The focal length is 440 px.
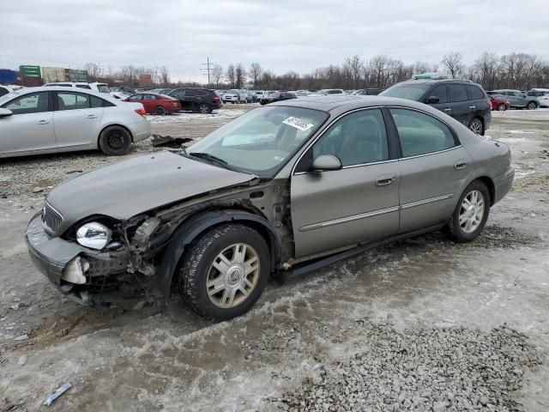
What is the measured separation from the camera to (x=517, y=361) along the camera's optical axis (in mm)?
2770

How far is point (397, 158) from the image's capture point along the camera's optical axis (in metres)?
3.95

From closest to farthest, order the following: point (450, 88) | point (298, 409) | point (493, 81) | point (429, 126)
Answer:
1. point (298, 409)
2. point (429, 126)
3. point (450, 88)
4. point (493, 81)

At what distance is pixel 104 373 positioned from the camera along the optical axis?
8.67 ft

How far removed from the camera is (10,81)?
6406 centimetres

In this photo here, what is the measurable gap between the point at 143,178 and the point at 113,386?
1.45 metres

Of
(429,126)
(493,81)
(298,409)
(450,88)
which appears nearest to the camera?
(298,409)

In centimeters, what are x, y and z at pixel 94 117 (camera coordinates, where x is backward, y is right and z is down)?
(-924, -381, -188)

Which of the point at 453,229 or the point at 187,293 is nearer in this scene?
the point at 187,293

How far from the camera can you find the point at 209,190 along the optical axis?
3082 mm

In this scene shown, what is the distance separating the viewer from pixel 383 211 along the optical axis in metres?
3.86

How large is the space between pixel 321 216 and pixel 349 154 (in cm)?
63

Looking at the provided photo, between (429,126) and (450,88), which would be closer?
(429,126)

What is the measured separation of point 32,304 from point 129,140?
6.89 m

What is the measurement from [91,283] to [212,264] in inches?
30.5

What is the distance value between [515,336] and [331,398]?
4.91 ft

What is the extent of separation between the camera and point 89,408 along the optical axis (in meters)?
2.37

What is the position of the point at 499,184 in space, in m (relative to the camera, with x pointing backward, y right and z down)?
(-4.88, 2.52, -0.24)

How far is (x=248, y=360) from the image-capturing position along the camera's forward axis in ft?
9.11

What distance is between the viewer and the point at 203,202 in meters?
3.08

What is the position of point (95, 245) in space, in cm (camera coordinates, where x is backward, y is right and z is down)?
(-283, -116, 26)

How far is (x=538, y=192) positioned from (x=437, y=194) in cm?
386

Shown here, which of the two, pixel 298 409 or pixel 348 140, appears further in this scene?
pixel 348 140
